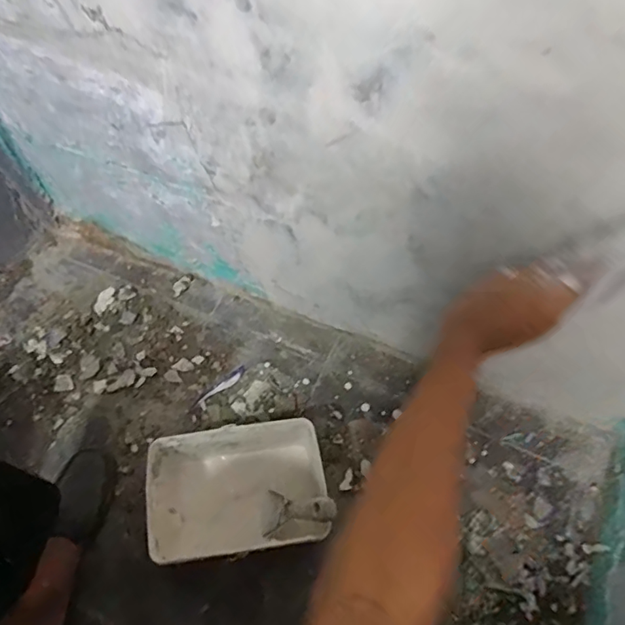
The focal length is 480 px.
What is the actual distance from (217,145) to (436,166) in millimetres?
295

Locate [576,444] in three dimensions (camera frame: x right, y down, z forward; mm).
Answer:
(450, 225, 820)

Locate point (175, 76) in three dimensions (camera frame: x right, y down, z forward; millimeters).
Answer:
(-166, -286, 583)

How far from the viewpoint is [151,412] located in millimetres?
849

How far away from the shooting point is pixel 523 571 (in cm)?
71.2

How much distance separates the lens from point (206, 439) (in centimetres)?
70.8

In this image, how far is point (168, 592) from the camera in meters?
0.702

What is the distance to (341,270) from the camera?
76.6cm

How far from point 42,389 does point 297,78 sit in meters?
0.704

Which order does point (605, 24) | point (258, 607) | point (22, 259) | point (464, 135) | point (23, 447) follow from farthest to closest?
1. point (22, 259)
2. point (23, 447)
3. point (258, 607)
4. point (464, 135)
5. point (605, 24)

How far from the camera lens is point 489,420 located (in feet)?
2.773

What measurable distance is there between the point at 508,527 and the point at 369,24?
0.702 metres

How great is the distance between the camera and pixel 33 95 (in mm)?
730

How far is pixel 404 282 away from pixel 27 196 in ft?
2.516

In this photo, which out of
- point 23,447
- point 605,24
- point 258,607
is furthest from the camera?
point 23,447

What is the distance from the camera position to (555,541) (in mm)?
739

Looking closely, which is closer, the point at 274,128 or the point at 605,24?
the point at 605,24

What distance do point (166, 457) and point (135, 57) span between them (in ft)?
1.813

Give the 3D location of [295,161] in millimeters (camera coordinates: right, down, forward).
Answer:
(-22, -194, 618)

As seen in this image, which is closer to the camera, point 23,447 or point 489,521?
point 489,521

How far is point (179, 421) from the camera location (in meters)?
0.839

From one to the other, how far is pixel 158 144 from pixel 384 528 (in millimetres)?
610

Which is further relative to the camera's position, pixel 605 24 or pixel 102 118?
pixel 102 118
